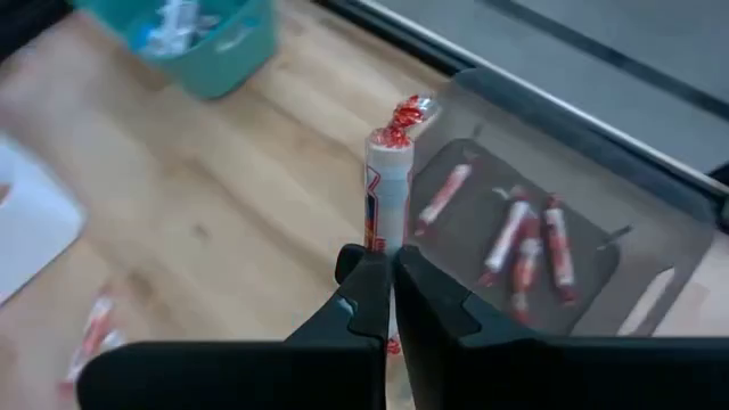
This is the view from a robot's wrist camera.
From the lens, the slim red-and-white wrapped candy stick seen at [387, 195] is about 9.9 cm away.
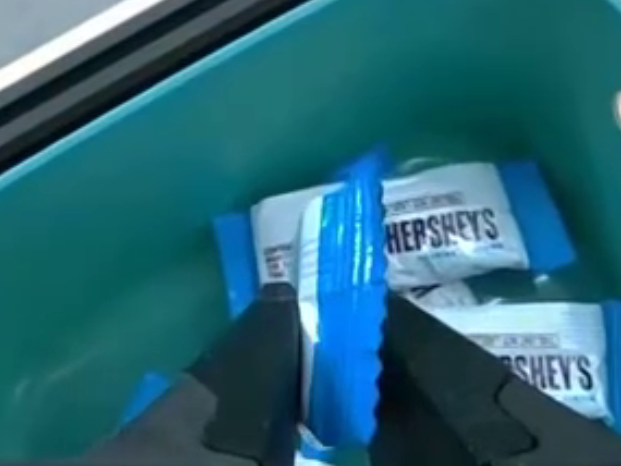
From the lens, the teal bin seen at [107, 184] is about 16.5 cm away.
